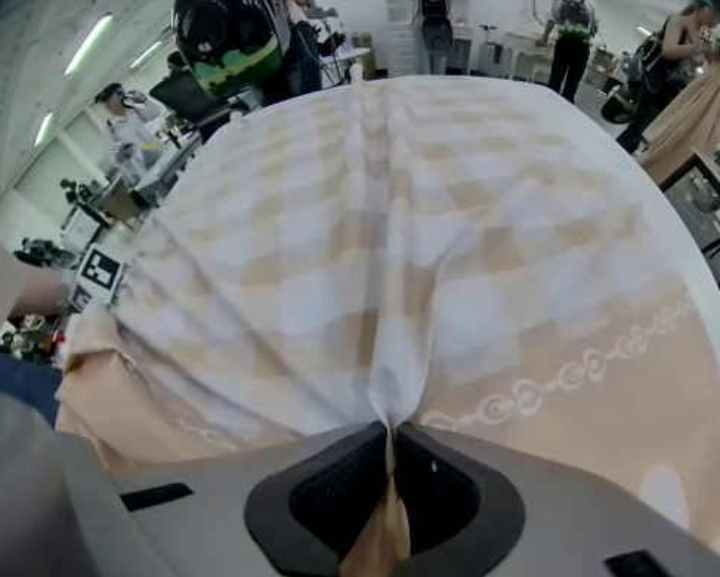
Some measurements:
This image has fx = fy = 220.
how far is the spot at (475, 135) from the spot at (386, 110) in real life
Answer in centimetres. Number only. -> 13.1
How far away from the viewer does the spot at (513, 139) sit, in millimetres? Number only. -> 206
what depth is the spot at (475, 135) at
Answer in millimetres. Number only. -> 222
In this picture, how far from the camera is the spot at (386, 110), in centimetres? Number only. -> 27.6
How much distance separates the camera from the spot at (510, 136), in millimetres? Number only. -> 209
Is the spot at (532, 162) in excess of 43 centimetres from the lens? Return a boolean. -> False
